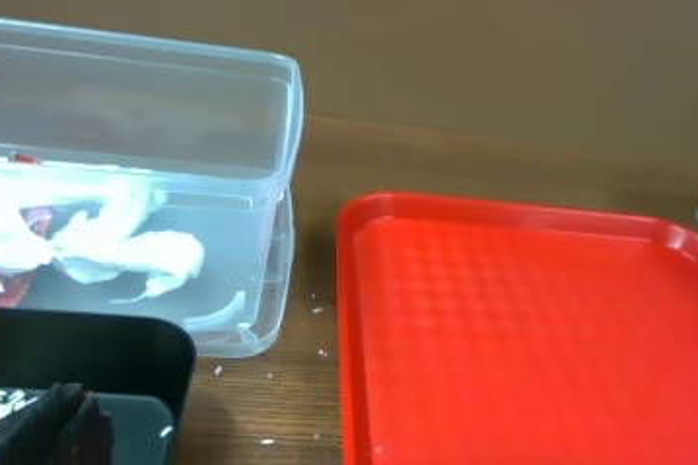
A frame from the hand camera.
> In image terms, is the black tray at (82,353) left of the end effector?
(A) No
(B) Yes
B
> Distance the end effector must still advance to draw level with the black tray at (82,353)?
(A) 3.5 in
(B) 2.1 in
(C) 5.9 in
C
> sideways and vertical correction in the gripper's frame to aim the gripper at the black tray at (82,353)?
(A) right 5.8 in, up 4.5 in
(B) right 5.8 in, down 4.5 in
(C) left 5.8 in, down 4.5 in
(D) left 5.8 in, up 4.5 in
C
